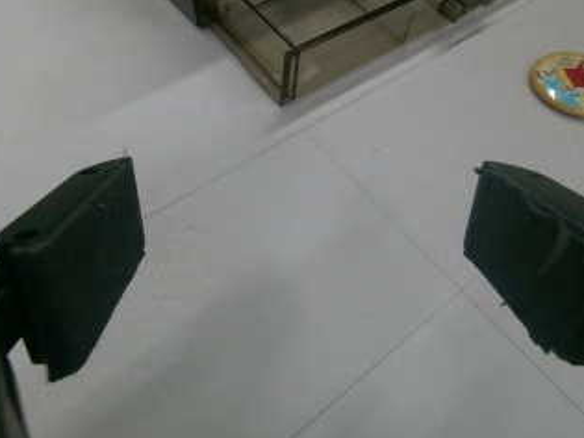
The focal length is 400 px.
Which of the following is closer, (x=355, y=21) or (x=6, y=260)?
(x=6, y=260)

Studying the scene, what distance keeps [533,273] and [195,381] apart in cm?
9.9

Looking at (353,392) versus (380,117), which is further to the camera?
(380,117)

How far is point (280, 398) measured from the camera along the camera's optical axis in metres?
0.12

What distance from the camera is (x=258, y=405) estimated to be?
124 millimetres

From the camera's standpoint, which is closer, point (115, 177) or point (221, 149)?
point (115, 177)

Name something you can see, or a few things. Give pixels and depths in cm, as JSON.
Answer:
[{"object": "badge", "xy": [581, 84], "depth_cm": 19.3}]

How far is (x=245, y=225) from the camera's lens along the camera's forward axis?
15.3 centimetres

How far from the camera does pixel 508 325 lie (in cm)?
14.1

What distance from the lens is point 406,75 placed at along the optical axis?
197mm

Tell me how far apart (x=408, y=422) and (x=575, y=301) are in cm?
7.7

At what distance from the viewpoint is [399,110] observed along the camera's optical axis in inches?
7.32

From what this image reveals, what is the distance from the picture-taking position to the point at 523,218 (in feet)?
0.25

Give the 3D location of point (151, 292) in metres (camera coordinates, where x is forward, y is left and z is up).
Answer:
(0.138, 0.049, -0.026)

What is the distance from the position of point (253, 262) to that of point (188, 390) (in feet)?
0.16

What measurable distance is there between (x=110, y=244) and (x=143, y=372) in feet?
0.21

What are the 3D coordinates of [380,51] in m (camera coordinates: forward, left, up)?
(0.201, -0.044, 0.083)

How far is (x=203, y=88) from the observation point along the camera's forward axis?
186 millimetres
